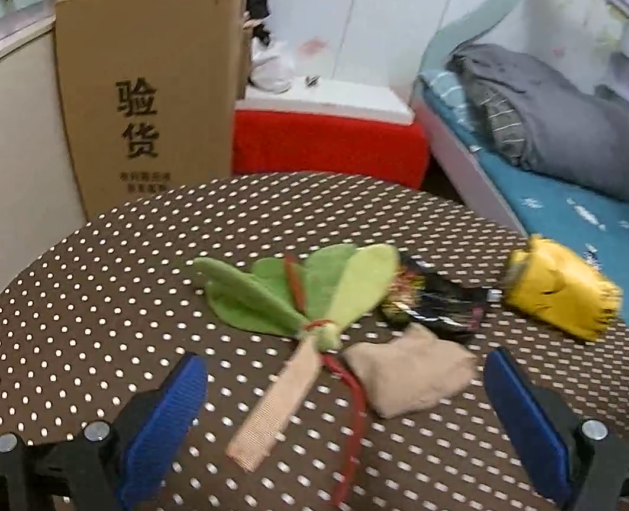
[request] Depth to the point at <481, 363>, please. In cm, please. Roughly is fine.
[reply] 21 centimeters, roughly.
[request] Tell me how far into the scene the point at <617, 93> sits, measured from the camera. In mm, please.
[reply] The camera is 1347 millimeters from the point at <617, 93>.
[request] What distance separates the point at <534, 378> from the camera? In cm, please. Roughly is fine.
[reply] It's about 20 centimeters away.
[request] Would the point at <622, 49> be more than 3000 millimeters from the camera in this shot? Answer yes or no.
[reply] no
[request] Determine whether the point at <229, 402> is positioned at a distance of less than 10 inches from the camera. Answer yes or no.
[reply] yes
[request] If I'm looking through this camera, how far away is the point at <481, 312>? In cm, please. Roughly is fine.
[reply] About 22 centimeters.
